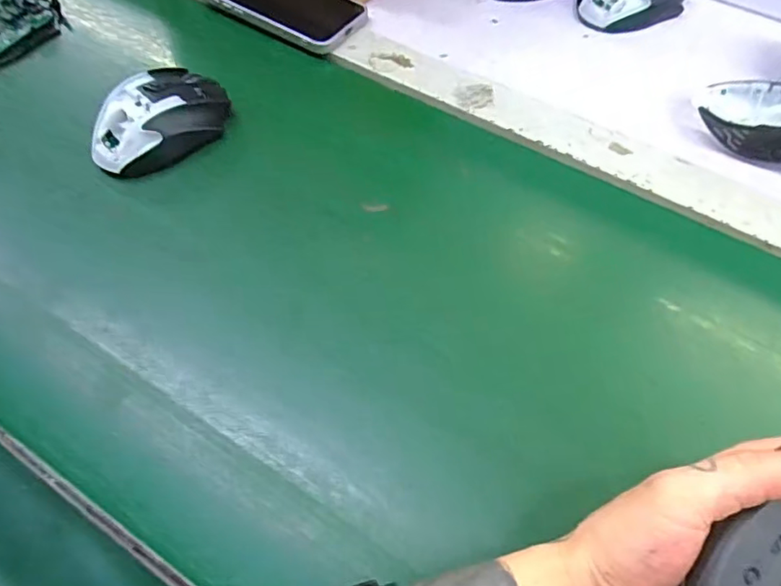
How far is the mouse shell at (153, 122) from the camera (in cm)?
43.3
